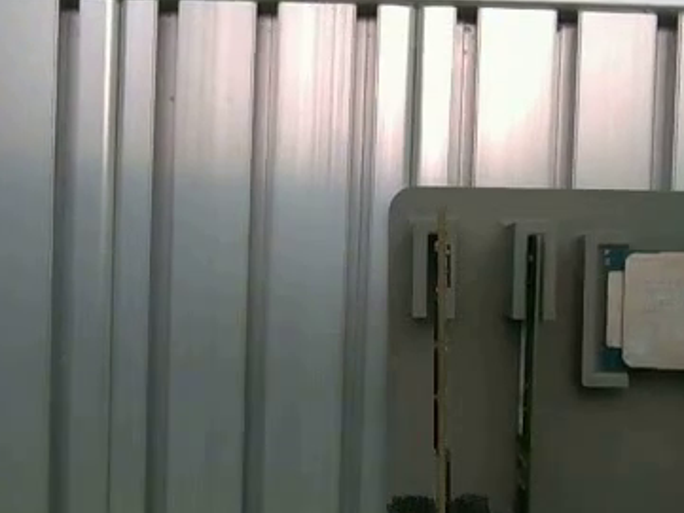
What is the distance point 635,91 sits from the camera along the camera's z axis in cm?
29.3

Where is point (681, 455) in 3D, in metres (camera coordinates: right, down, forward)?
(0.132, 0.078, 0.280)

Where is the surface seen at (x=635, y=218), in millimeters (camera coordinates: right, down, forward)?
(114, -15, 284)

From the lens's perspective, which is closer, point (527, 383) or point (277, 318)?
point (527, 383)

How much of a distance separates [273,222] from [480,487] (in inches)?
5.22

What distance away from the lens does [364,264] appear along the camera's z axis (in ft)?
0.984

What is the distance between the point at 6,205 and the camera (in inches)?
12.26

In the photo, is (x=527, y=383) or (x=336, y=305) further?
(x=336, y=305)

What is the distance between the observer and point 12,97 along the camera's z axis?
0.312 meters

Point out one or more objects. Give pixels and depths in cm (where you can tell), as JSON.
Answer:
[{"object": "tray", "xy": [635, 489], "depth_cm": 28.1}, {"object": "ram stick", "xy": [444, 373]}, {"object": "square silver chip", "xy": [671, 313], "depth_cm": 26.9}]

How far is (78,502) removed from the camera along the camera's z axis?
0.307 m

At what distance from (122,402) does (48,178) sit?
0.314ft

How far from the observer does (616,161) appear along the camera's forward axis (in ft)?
0.959

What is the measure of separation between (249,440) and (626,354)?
0.151m

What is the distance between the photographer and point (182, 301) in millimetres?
305

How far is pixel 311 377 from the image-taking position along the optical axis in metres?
0.300

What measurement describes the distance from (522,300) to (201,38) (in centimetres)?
16.5
